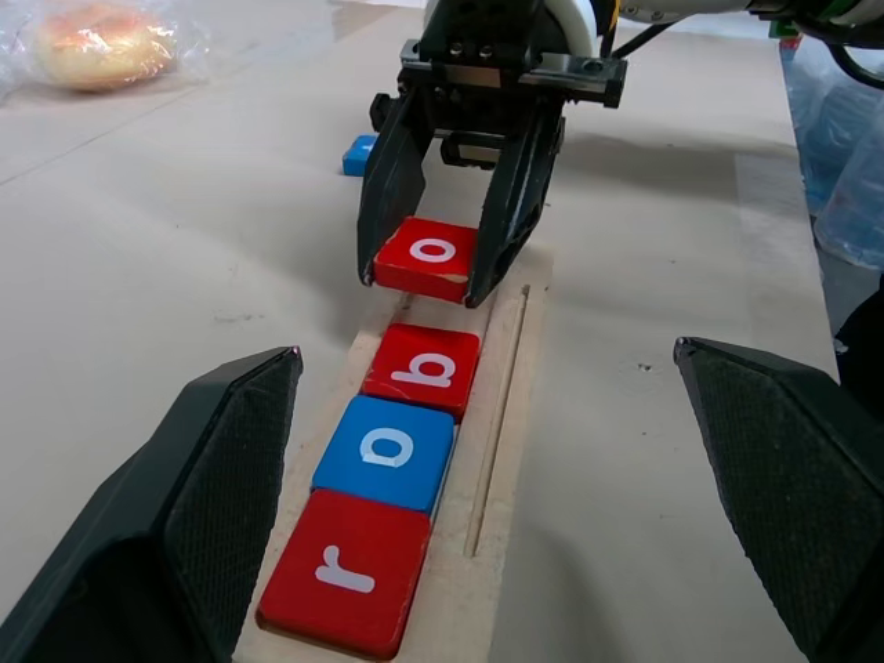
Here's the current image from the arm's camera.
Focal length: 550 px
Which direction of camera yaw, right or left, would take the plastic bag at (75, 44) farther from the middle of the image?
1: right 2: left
1: right
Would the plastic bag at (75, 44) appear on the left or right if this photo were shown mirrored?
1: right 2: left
1: right
